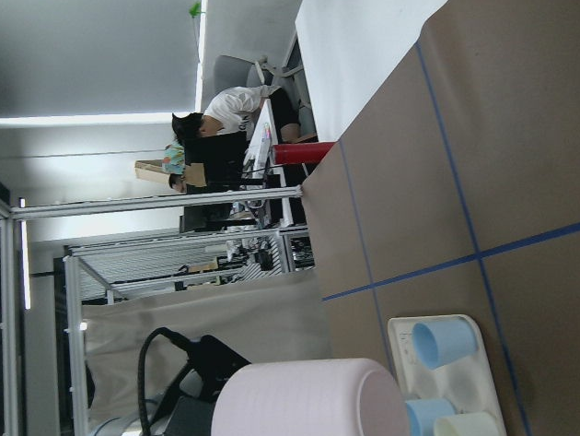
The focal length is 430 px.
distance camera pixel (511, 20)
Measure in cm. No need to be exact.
It's roughly 57cm from the lens.
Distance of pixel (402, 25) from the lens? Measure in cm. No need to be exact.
Looks like 98cm.
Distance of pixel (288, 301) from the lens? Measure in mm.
1963mm.
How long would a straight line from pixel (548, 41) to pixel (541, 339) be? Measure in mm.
roughly 385mm
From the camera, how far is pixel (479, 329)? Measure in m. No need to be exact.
Looks like 0.69m.
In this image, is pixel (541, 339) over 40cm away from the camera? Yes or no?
yes
